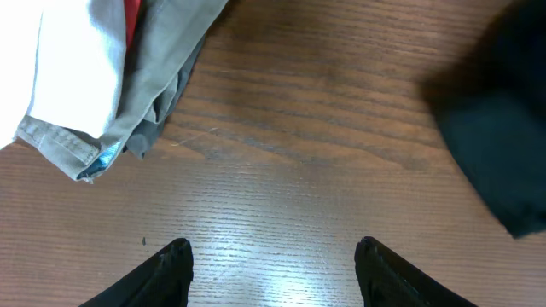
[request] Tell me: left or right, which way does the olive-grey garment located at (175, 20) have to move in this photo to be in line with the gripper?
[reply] right
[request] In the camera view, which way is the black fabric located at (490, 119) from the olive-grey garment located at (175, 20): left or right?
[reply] right
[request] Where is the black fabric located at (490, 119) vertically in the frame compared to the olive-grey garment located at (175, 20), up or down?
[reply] down
